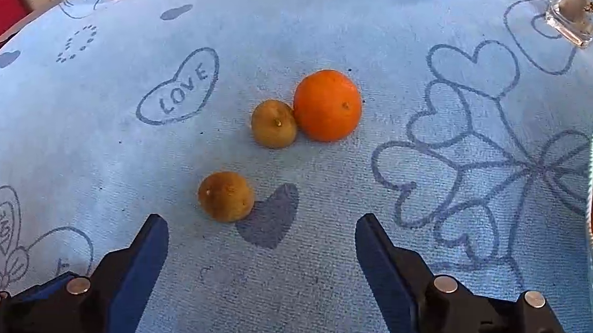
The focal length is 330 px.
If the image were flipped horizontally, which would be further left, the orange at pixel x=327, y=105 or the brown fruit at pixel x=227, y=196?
The orange.
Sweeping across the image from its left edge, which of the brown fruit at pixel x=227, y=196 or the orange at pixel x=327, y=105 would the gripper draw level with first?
The brown fruit.
